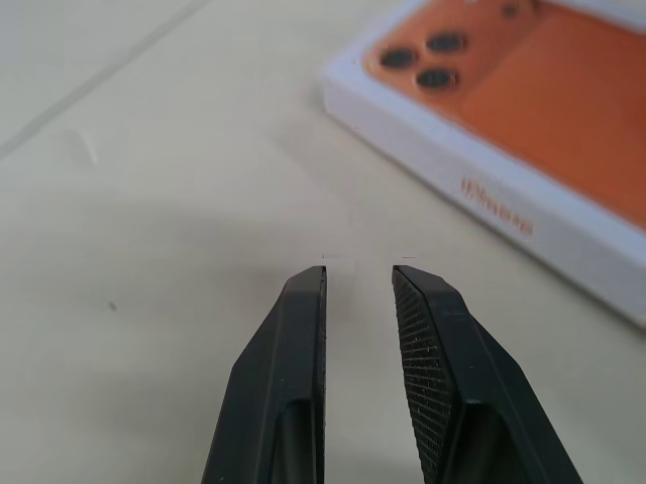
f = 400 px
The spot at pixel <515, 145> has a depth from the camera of 5 inches.
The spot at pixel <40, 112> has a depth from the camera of 7 inches.
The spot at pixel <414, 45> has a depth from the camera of 6 inches.
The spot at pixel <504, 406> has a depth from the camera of 2 inches.
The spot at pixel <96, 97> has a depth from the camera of 8 inches.
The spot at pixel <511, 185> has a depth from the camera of 5 inches.
